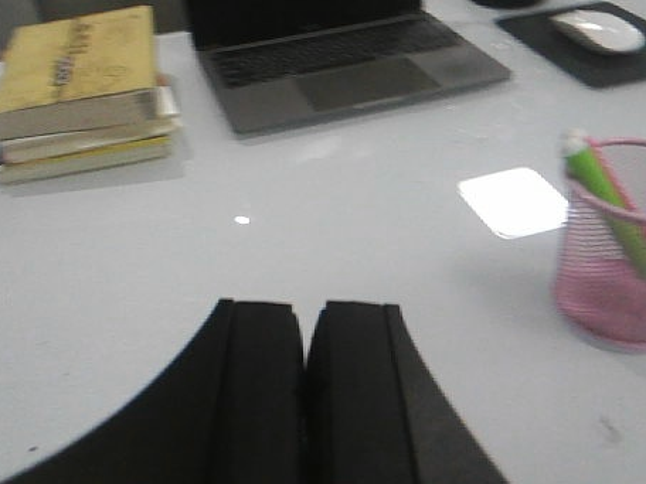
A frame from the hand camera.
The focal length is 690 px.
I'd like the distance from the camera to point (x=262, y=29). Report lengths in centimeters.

81.6 cm

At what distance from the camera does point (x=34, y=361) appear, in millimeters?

445 mm

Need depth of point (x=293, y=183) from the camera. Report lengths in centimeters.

59.4 cm

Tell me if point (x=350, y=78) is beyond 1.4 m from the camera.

No

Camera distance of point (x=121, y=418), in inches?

3.2 in

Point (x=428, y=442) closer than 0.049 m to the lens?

No

